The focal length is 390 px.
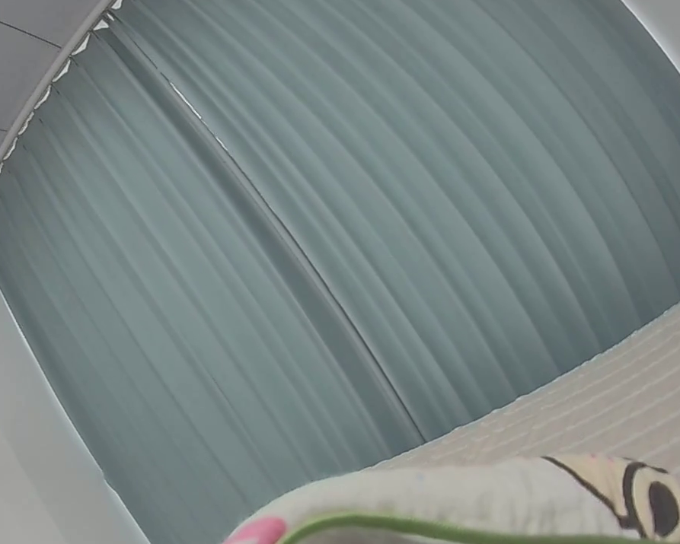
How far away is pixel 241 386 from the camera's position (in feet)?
5.388

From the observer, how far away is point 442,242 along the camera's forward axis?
1.518m

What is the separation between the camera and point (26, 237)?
1.865 m

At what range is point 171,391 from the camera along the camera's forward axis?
5.580 feet

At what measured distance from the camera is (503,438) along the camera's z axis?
1.000m

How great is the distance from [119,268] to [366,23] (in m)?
1.539

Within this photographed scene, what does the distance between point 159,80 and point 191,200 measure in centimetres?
62.8

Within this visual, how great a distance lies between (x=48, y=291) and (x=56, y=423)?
782mm

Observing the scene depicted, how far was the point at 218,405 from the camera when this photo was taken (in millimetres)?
1662

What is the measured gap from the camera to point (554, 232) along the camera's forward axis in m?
1.456

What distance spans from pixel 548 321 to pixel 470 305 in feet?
0.979

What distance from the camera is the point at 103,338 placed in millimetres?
1764

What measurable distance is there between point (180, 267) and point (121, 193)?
503 mm

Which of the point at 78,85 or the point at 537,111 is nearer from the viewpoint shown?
the point at 537,111

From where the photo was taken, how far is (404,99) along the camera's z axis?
5.029 ft

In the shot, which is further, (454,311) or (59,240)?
(59,240)

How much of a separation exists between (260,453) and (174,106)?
5.388 feet

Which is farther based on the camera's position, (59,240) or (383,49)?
(59,240)

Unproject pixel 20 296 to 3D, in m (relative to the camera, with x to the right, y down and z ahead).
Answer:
(-1.898, 0.054, 1.876)

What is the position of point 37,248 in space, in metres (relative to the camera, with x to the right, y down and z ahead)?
(-1.689, -0.225, 1.850)

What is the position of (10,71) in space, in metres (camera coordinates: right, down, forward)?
(-1.605, -1.202, 1.570)
